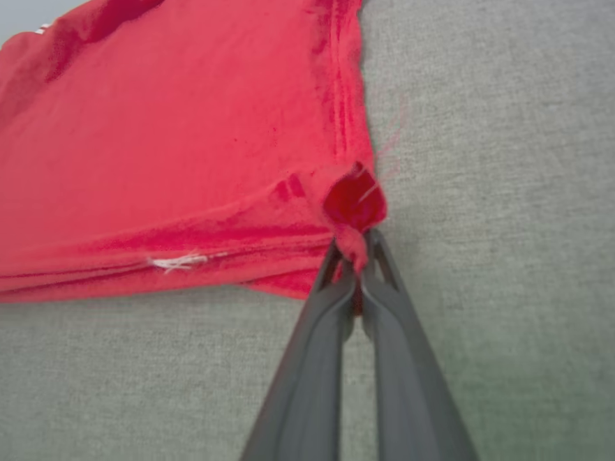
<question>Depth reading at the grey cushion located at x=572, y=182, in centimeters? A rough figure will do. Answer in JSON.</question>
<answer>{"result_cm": 11}</answer>
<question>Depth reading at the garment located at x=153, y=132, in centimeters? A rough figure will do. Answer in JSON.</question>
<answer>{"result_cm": 20}</answer>
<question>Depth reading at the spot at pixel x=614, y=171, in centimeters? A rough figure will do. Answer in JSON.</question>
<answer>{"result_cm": 11}</answer>
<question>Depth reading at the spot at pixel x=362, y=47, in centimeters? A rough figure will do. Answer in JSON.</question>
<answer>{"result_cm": 17}</answer>
